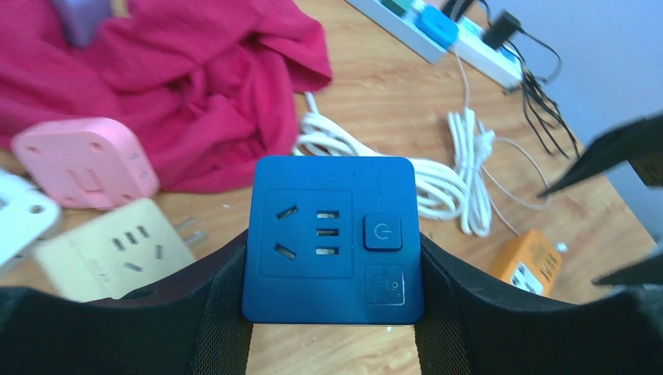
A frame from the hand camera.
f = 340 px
If a grayscale depth render shows close things white and distant things black, which would be blacker, the white adapter at pixel 113,255 or the blue plug adapter at pixel 332,273?
=> The white adapter
After releasing the pink adapter at pixel 81,156, which way in the camera image should the wrist move to get to the blue plug adapter at pixel 332,273, right or left?
=> Right
If paper is unrolled rightward across the image from beyond both, which of the blue plug adapter at pixel 332,273 or the pink adapter at pixel 81,156 vanishes under it second?
=> The blue plug adapter
